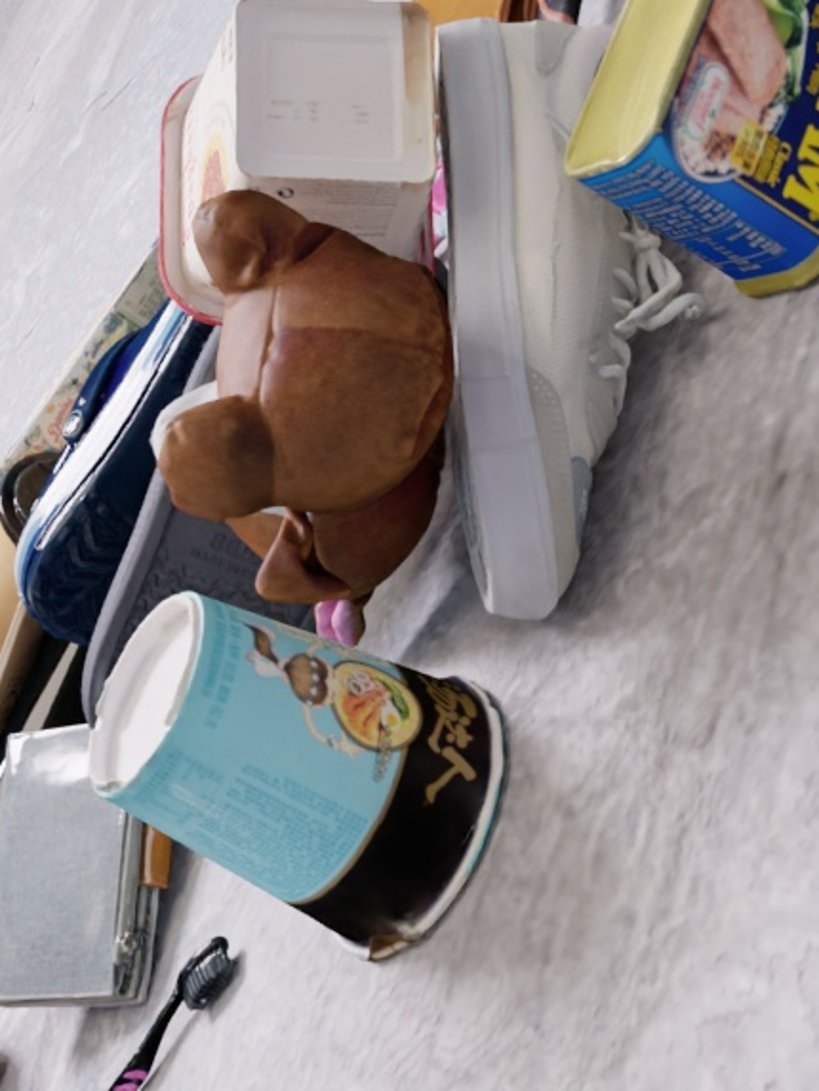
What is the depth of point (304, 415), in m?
0.590
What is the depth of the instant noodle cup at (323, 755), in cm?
63.0
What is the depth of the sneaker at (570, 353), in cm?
65.7
